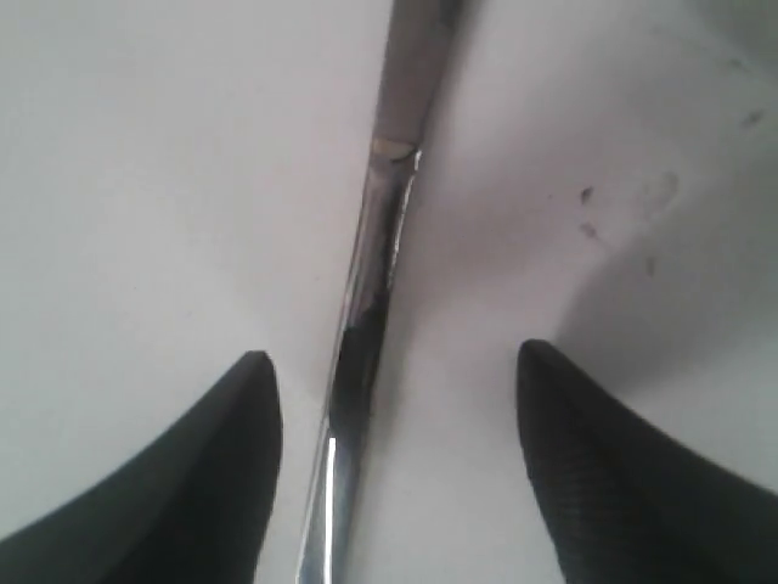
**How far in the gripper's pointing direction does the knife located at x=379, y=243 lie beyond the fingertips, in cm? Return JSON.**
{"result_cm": 3.6}

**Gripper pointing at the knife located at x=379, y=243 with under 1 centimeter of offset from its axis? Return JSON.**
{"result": false}

